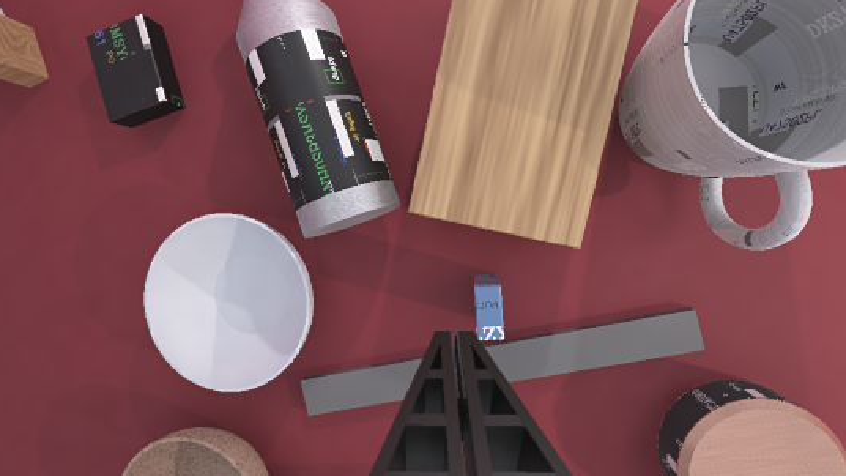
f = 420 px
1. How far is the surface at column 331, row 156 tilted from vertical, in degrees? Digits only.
73
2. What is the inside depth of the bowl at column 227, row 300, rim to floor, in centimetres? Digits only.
3.1
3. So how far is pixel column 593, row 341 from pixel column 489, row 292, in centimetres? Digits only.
8.7
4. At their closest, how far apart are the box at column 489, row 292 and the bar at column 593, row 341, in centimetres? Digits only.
1.5
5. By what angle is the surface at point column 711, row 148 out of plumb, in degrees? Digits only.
1
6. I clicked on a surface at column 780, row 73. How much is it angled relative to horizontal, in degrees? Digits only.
81
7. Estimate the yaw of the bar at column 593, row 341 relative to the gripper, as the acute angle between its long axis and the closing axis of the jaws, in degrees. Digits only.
13
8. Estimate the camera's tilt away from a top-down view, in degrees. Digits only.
8
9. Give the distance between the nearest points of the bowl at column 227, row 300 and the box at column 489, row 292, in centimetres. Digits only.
10.2
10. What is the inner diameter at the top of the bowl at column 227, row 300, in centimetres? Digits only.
11.1
